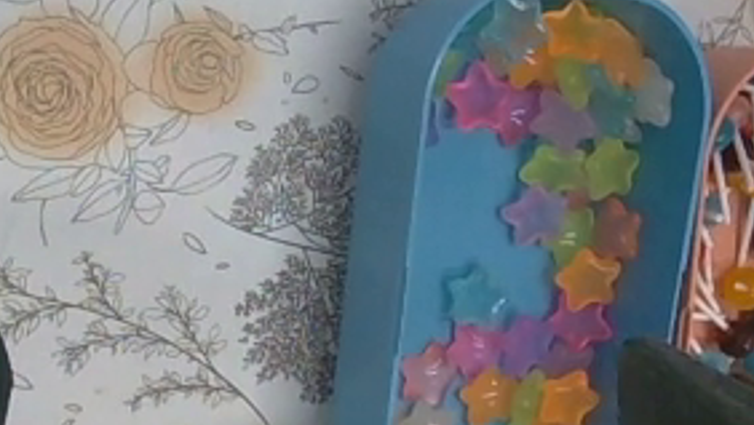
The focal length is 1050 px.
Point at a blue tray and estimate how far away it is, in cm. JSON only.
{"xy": [402, 223], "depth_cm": 28.7}
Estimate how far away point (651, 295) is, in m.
0.340
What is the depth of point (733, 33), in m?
0.374
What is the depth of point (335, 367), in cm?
33.2
